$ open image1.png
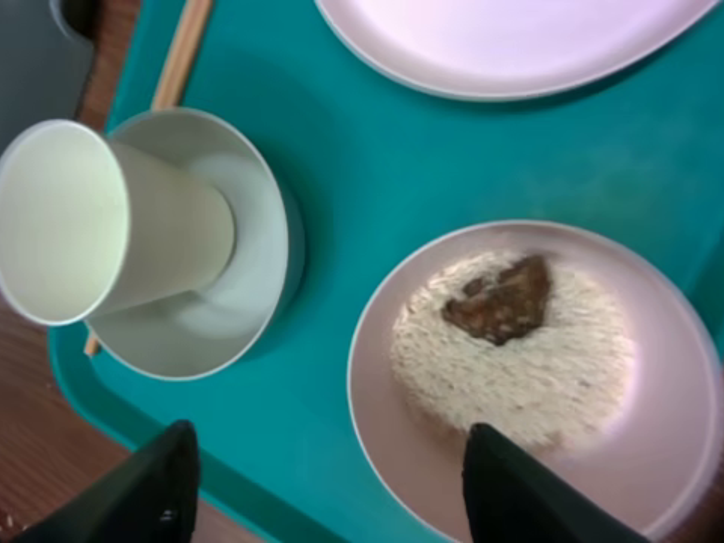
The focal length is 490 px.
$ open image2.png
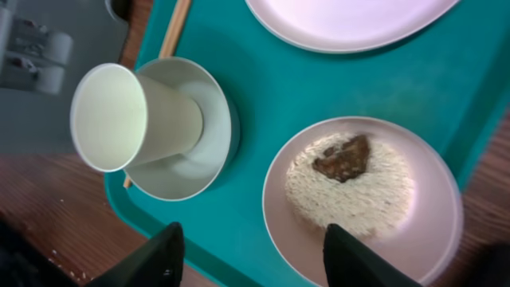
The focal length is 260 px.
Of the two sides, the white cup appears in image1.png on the left.
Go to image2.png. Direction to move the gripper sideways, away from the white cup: right.
